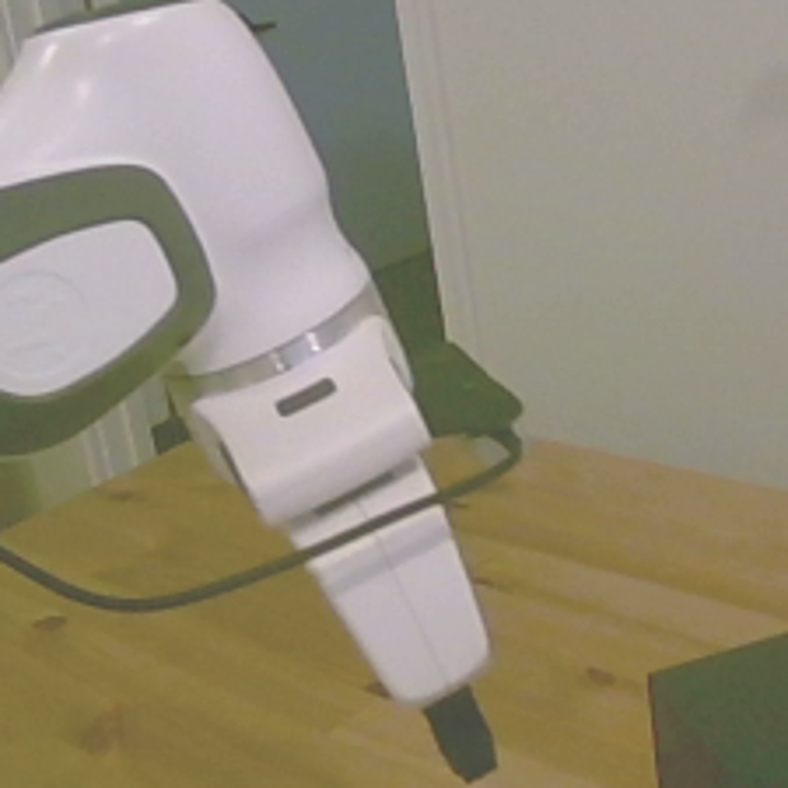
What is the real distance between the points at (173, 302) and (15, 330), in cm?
5.0
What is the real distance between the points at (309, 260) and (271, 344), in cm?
3.3
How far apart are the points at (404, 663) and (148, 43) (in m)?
0.224
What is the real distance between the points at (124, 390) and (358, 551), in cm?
9.3
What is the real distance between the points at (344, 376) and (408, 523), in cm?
5.9
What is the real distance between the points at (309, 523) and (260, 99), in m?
0.147
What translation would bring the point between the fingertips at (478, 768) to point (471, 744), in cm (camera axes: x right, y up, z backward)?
-0.3, 1.6, 1.4
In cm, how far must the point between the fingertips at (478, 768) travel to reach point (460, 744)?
2.4
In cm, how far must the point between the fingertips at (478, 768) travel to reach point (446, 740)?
3.0
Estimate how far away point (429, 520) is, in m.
0.458
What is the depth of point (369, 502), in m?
0.460
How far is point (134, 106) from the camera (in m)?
0.458
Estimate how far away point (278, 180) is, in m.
0.482
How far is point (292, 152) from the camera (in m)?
0.489
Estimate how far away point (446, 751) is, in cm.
56.5
